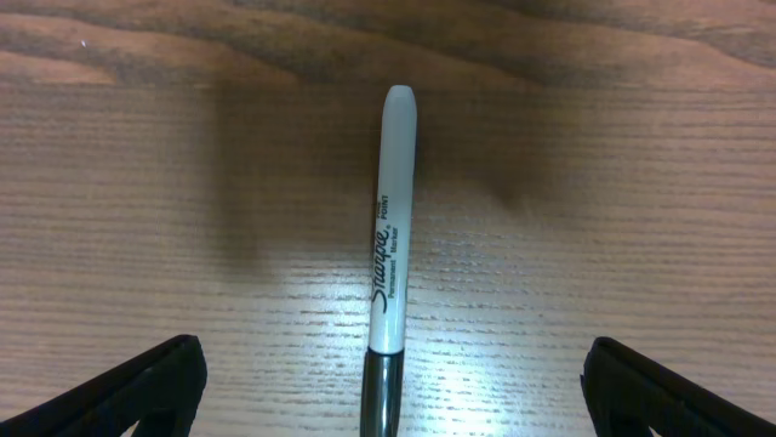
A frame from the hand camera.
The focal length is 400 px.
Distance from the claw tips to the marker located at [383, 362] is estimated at 42mm.
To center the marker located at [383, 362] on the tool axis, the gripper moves 2mm left and 31mm down.
